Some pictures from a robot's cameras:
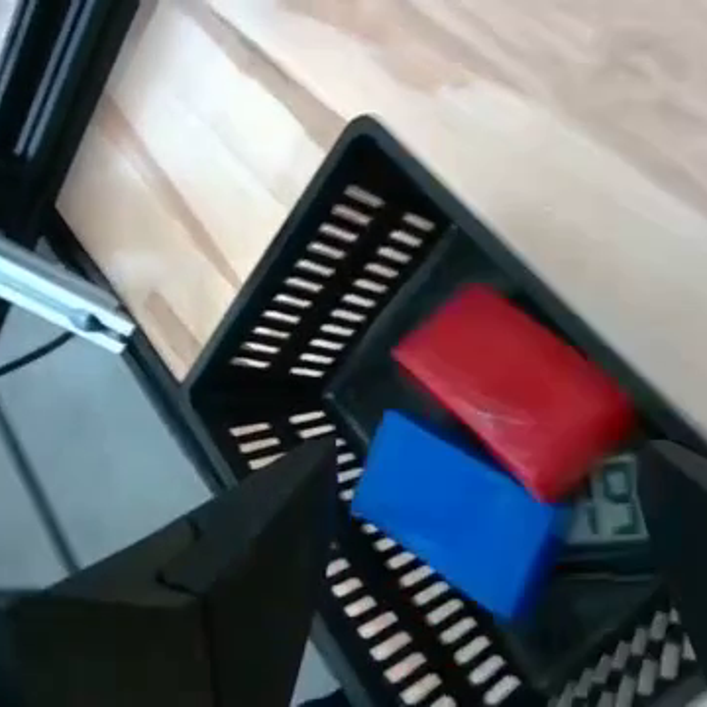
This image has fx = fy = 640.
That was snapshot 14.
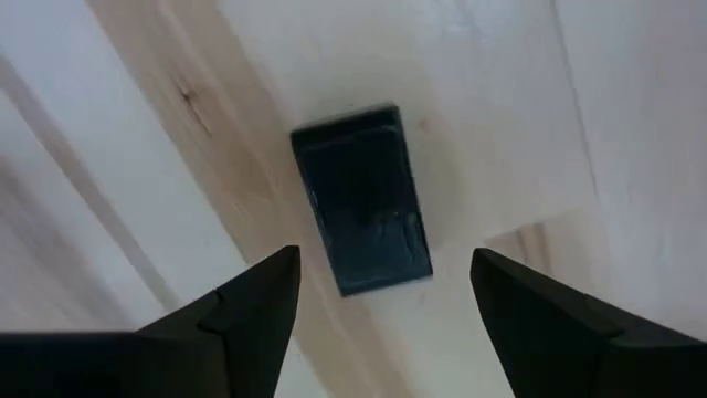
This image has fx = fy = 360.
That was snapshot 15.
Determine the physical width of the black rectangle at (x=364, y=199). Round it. Approx. 3 cm
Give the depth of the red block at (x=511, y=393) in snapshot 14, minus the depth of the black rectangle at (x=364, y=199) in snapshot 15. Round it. 5 cm
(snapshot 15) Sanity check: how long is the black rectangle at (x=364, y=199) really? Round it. Approx. 6 cm
